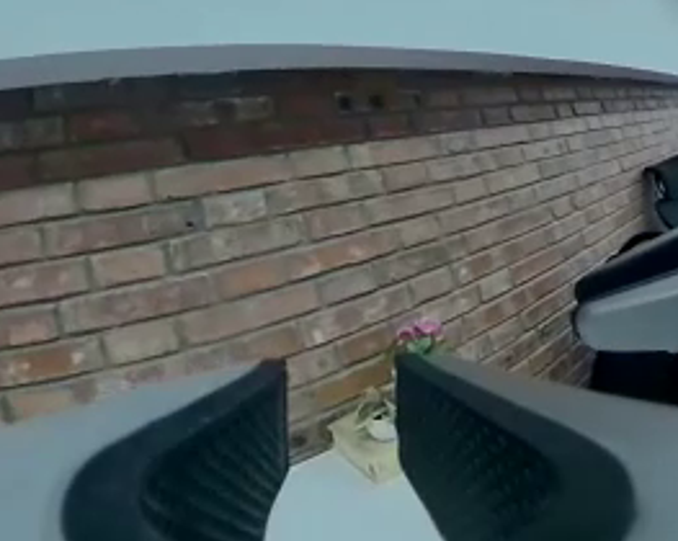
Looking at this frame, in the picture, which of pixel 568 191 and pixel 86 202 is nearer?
pixel 86 202

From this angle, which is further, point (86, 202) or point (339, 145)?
point (339, 145)

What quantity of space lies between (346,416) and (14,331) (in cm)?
55.5

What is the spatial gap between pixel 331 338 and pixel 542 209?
2.285 feet

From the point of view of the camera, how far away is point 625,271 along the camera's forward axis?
210mm

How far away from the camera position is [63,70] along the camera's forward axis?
0.424m

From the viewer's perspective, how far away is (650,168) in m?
1.281

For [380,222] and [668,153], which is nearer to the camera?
[380,222]

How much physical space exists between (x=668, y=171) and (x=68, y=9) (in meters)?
1.876

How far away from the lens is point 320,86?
2.289ft

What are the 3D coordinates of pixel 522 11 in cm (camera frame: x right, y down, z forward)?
(48.5, -64.5, 80.0)

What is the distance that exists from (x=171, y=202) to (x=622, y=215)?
56.49 inches

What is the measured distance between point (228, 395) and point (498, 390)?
0.190 ft

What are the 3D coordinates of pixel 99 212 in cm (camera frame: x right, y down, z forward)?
(-36.6, -7.5, 53.5)

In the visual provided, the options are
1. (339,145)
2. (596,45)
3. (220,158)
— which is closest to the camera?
(220,158)

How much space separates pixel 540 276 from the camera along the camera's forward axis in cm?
97.4

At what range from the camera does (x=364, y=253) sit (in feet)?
2.426

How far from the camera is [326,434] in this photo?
699 millimetres

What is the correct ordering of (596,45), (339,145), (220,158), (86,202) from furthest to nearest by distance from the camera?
(596,45), (339,145), (220,158), (86,202)

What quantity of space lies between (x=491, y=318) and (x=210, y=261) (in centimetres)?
63.1

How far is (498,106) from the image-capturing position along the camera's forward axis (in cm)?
93.2

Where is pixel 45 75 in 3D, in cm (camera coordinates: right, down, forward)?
(-42.0, -25.3, 42.1)

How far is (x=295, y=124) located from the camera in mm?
675
